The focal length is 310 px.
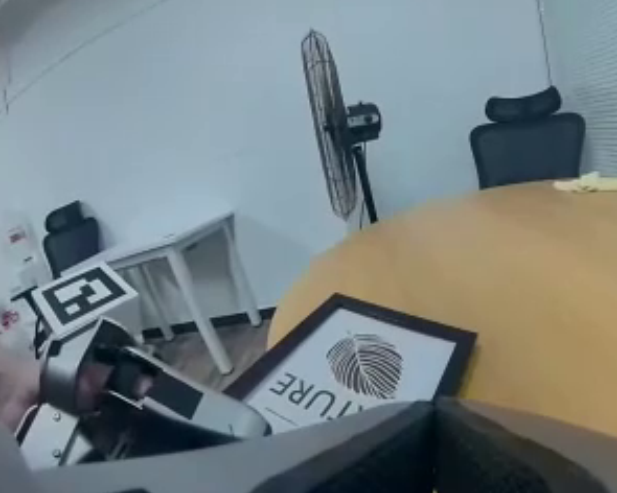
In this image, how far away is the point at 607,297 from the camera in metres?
0.22

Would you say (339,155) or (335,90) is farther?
(339,155)

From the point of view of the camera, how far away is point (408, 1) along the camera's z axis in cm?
141.5

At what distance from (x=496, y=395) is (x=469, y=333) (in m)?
0.07

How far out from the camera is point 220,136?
194.5 cm

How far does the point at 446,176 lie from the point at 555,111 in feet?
2.34

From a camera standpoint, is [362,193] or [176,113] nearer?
[362,193]

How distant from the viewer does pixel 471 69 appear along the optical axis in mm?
1406

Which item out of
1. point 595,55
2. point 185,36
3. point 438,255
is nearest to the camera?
point 438,255

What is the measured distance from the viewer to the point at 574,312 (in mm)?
228

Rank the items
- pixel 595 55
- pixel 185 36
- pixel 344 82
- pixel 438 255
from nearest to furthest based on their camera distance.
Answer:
pixel 438 255 → pixel 595 55 → pixel 344 82 → pixel 185 36

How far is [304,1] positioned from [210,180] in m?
1.17

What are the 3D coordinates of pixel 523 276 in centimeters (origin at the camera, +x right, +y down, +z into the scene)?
(25.8, 4.0, 32.4)

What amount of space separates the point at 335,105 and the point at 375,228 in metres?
0.68

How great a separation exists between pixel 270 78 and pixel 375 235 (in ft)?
4.81

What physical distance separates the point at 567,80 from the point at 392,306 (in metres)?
1.42

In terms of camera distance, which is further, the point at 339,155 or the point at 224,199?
the point at 224,199

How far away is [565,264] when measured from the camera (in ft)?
1.02

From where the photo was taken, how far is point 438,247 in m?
0.51

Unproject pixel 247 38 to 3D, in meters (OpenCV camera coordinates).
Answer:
(-0.422, -1.167, 1.734)

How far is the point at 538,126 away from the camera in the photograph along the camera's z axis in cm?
103.8

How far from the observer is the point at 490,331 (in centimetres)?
26.0

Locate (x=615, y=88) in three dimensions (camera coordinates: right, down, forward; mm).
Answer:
(1016, -591, 680)
